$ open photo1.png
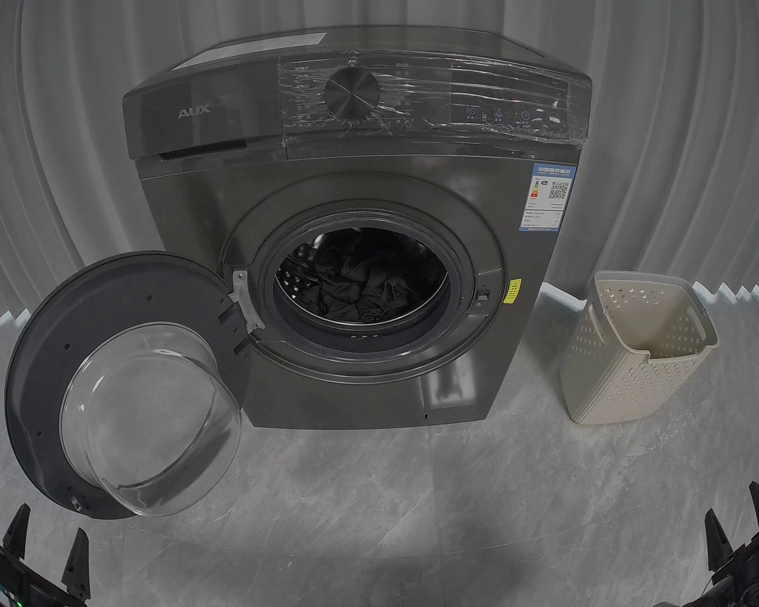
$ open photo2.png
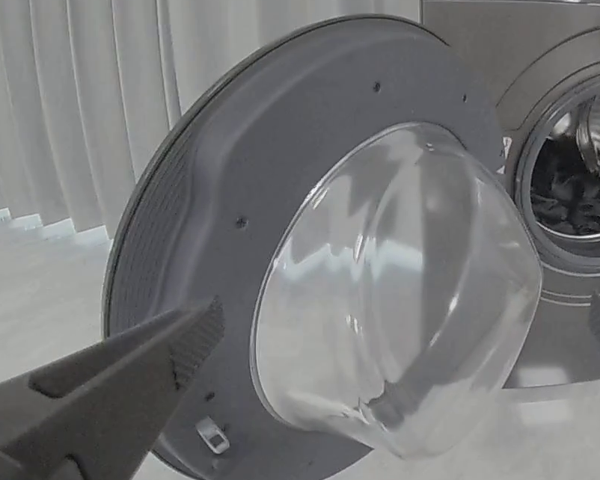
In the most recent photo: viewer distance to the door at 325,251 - 253 mm
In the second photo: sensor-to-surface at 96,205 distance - 1350 mm
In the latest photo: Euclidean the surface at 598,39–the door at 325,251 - 433 mm
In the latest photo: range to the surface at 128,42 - 956 mm
